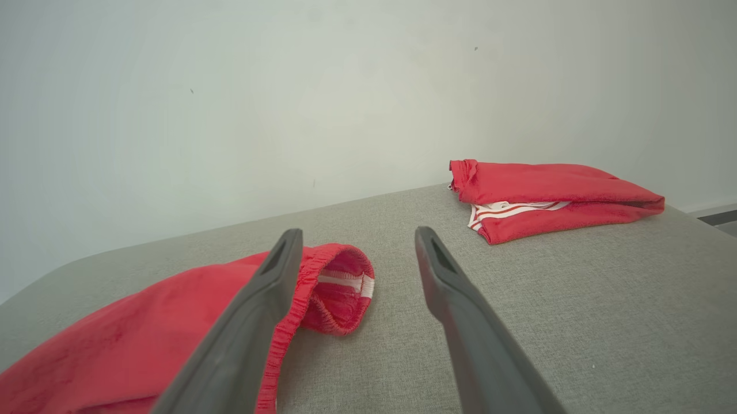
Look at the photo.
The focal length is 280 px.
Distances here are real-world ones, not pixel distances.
Going straight from point (578, 152) to point (473, 268) covers 538mm.
The depth of point (556, 177) is 347mm.
Relative to the camera, point (568, 181) is deeper than point (473, 268) by 66mm.
The depth of point (578, 152) is 606mm.
